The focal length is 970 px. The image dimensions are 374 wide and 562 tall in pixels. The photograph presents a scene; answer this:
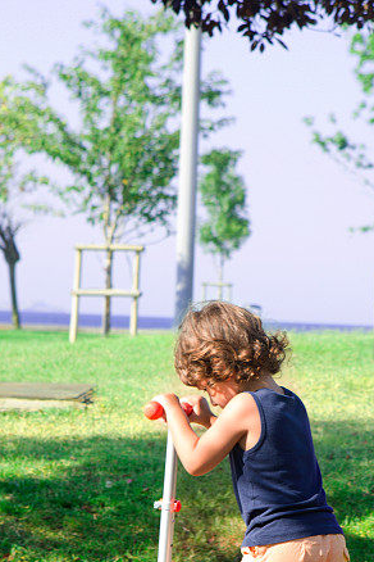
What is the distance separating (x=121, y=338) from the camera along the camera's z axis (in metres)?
19.8

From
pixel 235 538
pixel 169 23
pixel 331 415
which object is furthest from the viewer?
pixel 169 23

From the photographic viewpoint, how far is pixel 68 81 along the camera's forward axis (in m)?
28.5

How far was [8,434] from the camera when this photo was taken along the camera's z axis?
9.02 m

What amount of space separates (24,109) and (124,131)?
3.05m

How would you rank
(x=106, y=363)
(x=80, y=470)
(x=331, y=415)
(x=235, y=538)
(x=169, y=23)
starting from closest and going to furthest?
(x=235, y=538)
(x=80, y=470)
(x=331, y=415)
(x=106, y=363)
(x=169, y=23)

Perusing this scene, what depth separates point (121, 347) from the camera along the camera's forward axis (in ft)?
57.4

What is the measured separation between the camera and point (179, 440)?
3.25m

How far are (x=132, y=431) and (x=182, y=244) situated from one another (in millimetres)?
2163

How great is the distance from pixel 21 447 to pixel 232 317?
216 inches

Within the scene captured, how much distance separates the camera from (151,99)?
28027 millimetres

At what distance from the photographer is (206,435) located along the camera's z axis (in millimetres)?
3157

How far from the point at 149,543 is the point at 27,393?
16.1 ft

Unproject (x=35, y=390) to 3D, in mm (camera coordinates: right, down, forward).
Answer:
(-1723, 1248, 11054)

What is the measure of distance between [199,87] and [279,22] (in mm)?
1127

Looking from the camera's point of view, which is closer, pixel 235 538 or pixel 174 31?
pixel 235 538

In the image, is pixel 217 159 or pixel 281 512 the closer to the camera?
pixel 281 512

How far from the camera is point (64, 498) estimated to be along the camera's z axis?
22.4 ft

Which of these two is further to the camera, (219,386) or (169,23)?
(169,23)

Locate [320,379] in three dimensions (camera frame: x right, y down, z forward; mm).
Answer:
(1817, 1330, 13045)

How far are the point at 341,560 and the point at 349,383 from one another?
981cm

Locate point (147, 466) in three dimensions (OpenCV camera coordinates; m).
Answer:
(-0.32, 1.49, 7.75)

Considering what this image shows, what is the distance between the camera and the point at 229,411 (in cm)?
316
